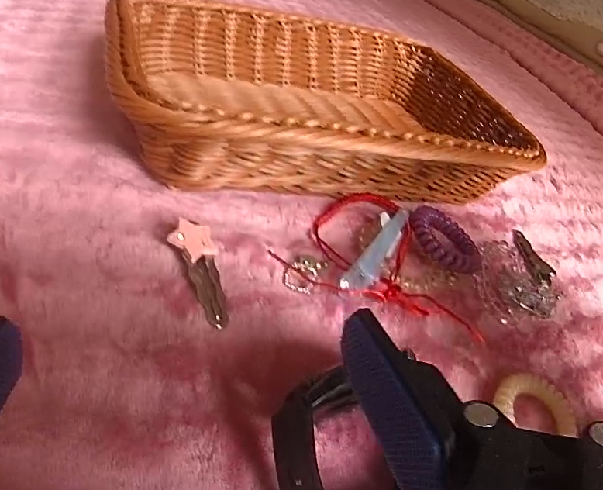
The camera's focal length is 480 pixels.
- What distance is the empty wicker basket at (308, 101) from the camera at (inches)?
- 14.1 inches
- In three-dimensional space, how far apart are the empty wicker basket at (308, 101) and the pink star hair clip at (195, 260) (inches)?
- 7.9 inches
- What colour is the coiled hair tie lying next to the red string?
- Purple
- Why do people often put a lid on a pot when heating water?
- A lid traps heat, so the water boils faster.
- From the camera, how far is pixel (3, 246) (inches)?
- 7.0 inches
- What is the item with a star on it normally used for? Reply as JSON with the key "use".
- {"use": "holding hair in place"}
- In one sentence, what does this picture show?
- A woven container sits on a fuzzy blanket with hair accessories and small trinkets scattered in front of it, and part of a gripper is visible at the bottom.
